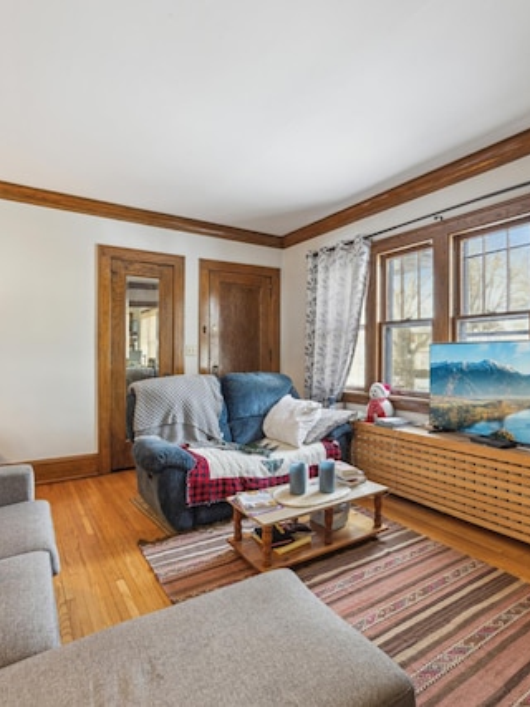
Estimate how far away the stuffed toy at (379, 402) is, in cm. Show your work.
Edges: (374, 382), (374, 421)
True span ~ 33.9 cm
Span in the image = 421 - 382 = 39 px
Focal length ~ 410 px
Depth = focal length * true span / span in the image = 410 * 33.9 / 39 = 356.4 cm
